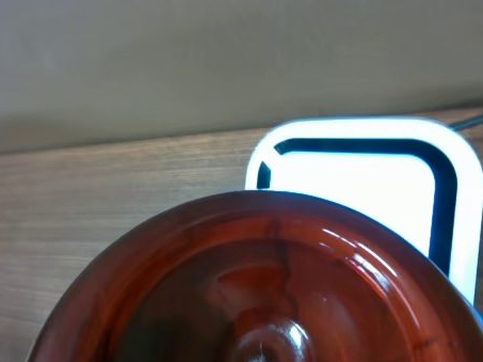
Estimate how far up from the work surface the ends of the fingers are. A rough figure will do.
11 cm

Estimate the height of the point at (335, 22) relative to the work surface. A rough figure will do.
8 cm

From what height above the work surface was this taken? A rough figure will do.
21 cm

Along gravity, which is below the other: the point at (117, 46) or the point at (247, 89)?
the point at (247, 89)

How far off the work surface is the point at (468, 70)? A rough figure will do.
3 cm

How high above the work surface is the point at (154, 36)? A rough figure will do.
10 cm

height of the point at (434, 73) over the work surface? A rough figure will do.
3 cm

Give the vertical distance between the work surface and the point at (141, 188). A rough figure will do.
0 cm

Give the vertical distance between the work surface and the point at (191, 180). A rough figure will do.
0 cm

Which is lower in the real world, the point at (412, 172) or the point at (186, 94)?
the point at (186, 94)

